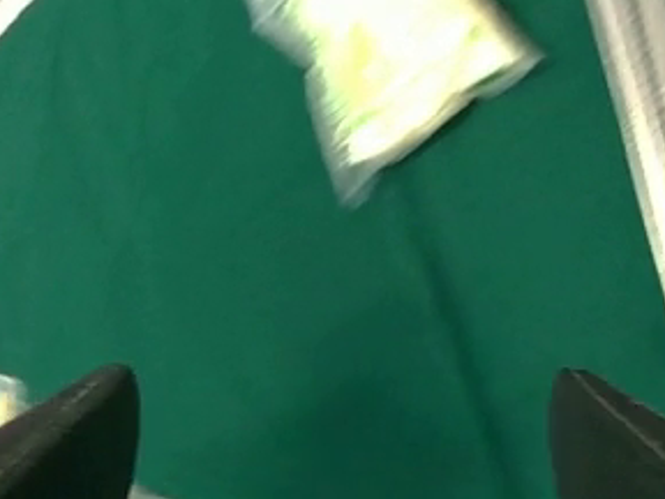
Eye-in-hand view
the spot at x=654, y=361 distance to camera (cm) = 30
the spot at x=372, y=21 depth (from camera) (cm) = 35
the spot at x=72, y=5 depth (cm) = 50
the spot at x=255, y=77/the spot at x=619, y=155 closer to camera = spot at x=619, y=155
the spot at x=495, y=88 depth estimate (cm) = 33
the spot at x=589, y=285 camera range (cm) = 32
